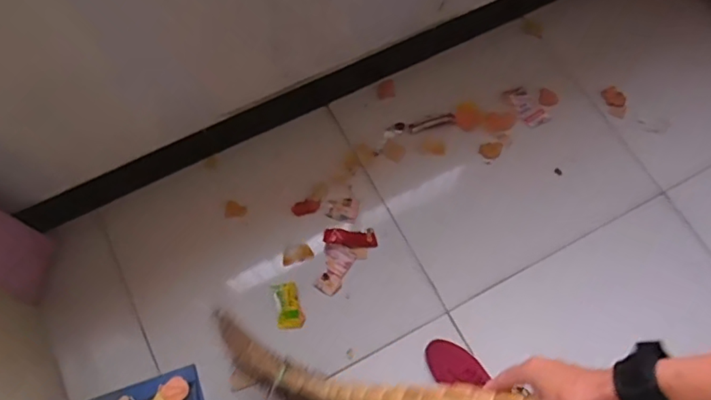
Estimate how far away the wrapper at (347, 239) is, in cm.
125.9
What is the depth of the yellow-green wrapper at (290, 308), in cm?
120.1
